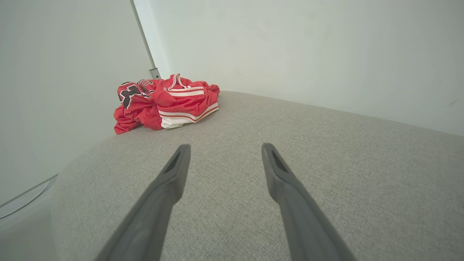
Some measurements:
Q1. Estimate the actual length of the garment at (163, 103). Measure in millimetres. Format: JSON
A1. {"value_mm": 261}

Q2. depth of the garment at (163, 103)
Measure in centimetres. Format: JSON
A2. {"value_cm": 34.4}

